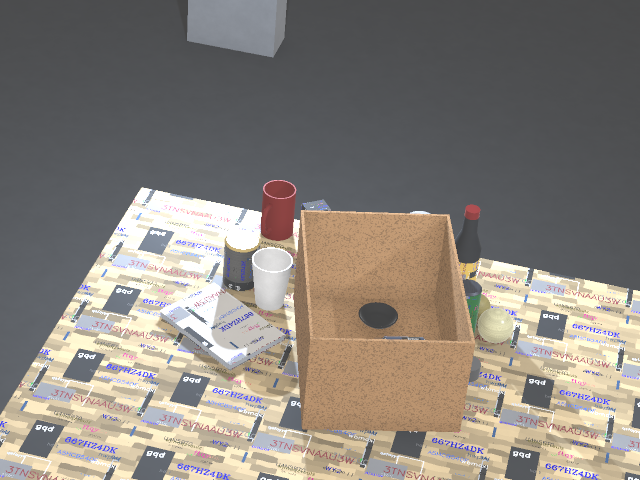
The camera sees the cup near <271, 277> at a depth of 318 centimetres.
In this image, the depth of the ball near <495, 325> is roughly 317 centimetres.
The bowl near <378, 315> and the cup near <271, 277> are 24 centimetres apart.
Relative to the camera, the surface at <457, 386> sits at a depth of 292 centimetres.
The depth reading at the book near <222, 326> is 317 centimetres.
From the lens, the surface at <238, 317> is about 320 centimetres away.
